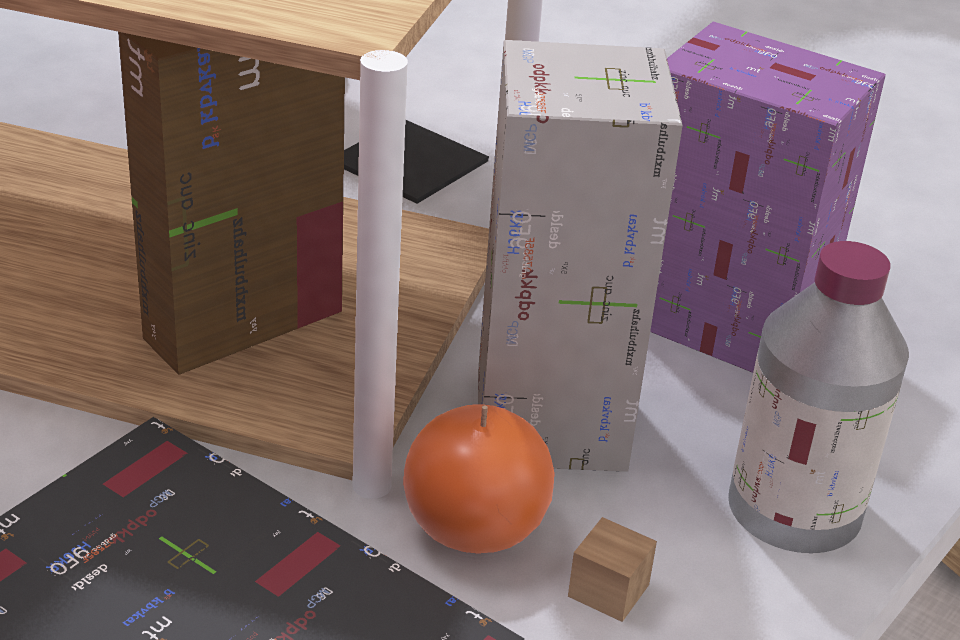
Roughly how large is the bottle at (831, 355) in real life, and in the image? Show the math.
Actual size ≈ 15.0 cm
Endpoints: (780, 547), (862, 243)
Size in pixels = sqrt((862 - 780)^2 + (547 - 243)^2) = 315 px
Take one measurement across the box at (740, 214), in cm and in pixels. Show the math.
Actual size ≈ 17.0 cm
Endpoints: (708, 354), (782, 42)
Size in pixels = sqrt((782 - 708)^2 + (354 - 42)^2) = 321 px
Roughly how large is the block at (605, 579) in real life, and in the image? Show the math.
Actual size ≈ 3.8 cm
Endpoints: (593, 608), (628, 529)
Size in pixels = sqrt((628 - 593)^2 + (608 - 529)^2) = 86 px
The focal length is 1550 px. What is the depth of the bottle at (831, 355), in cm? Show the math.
Depth = focal length * actual size / size in pixels = 1550 * 15.0 / 315 = 73.8 cm
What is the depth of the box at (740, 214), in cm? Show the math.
Depth = focal length * actual size / size in pixels = 1550 * 17.0 / 321 = 82.1 cm
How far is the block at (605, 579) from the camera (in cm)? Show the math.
Depth = focal length * actual size / size in pixels = 1550 * 3.8 / 86 = 68.5 cm
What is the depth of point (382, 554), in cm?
67.9
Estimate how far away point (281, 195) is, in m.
0.766
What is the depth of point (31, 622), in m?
0.635
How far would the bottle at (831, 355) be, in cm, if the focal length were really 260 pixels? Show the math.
Depth = focal length * actual size / size in pixels = 260 * 15.0 / 315 = 12.4 cm
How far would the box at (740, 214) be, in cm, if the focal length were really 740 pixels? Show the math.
Depth = focal length * actual size / size in pixels = 740 * 17.0 / 321 = 39.2 cm
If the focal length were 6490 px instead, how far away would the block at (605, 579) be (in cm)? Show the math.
Depth = focal length * actual size / size in pixels = 6490 * 3.8 / 86 = 286.8 cm
